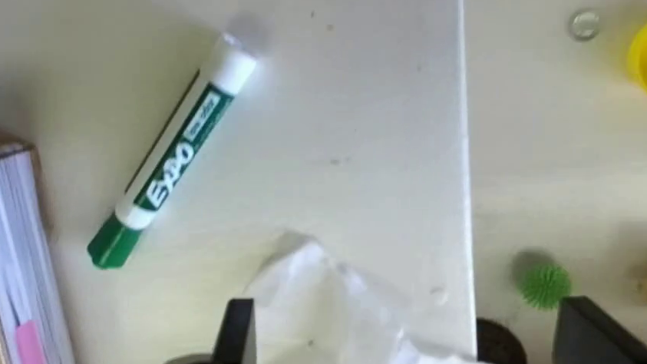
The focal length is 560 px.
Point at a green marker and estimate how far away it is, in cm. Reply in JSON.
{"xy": [222, 75], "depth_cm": 22.6}
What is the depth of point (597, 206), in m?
0.44
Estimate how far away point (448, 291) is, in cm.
25.5
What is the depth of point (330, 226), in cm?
25.2
